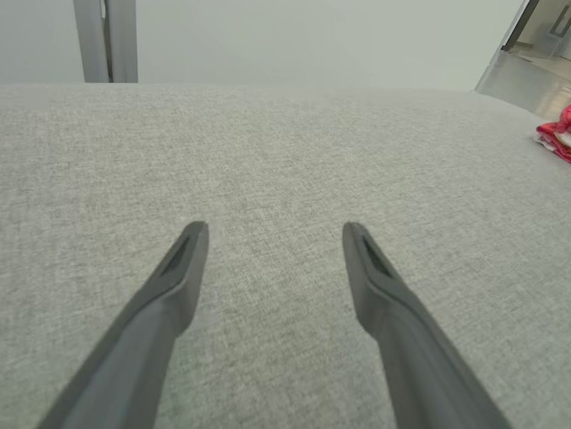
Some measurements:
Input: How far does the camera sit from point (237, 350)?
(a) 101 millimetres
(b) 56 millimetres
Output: (a)
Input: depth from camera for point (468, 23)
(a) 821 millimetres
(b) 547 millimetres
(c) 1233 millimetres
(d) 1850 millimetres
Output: (a)
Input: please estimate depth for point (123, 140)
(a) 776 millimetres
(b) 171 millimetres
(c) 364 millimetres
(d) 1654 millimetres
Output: (b)
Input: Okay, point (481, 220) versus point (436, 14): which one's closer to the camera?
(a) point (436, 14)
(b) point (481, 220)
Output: (b)
